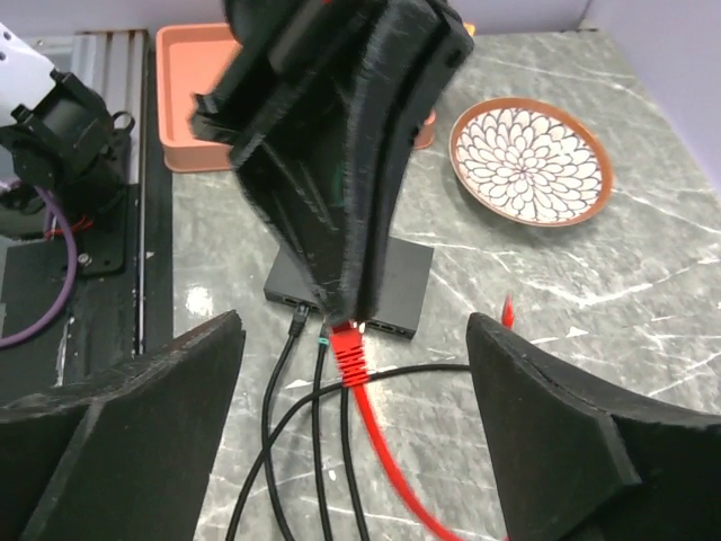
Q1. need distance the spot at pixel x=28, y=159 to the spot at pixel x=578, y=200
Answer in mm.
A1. 576

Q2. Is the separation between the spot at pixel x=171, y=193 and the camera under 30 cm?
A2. No

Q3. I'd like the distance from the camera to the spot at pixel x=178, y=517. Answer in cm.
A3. 7.8

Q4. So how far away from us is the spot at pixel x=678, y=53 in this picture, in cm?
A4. 63.1

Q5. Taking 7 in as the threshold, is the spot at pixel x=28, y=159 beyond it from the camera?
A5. Yes

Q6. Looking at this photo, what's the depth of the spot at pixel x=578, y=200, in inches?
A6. 21.4

